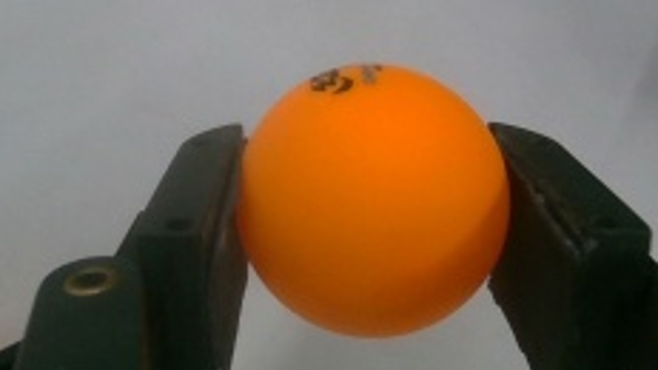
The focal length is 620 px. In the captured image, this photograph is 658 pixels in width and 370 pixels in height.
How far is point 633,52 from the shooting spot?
0.957ft

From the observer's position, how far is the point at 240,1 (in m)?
0.240

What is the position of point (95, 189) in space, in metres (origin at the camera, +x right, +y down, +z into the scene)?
(-0.071, 0.001, 0.185)

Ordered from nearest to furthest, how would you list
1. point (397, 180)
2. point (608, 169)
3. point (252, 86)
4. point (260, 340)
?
point (397, 180) < point (260, 340) < point (252, 86) < point (608, 169)

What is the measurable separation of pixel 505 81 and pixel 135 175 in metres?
0.155

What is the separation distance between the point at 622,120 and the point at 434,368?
14.7 cm

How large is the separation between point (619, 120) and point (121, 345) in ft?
0.834

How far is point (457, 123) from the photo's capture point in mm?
73

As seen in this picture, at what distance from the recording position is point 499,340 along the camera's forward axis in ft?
0.647

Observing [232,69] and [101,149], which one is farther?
[232,69]

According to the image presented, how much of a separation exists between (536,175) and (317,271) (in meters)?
0.031

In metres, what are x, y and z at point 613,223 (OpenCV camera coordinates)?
(0.032, 0.004, 0.070)

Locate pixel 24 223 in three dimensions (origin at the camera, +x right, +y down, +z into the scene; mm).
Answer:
(-87, 11, 173)

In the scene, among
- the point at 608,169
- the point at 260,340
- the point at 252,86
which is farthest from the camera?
the point at 608,169

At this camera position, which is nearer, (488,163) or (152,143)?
(488,163)

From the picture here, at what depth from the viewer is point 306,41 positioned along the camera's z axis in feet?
0.785

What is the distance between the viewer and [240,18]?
0.236 m

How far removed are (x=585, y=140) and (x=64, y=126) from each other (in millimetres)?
198

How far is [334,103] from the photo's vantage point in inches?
2.82

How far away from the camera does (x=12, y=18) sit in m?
0.206

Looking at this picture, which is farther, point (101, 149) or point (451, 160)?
point (101, 149)

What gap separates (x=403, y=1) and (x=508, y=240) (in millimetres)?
202

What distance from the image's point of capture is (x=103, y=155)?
19.1 centimetres
